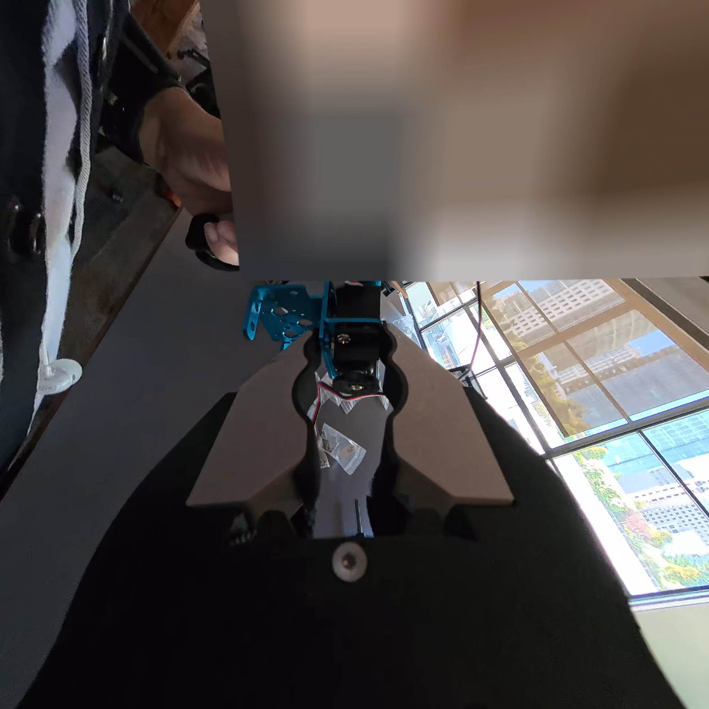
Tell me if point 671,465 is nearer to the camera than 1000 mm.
nope
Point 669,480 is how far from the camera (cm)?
254.4 cm
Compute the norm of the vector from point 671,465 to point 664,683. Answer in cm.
381.5 cm
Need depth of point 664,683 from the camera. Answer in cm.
4.1 cm
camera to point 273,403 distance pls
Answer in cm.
8.9 cm
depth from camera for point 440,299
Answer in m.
4.998 m
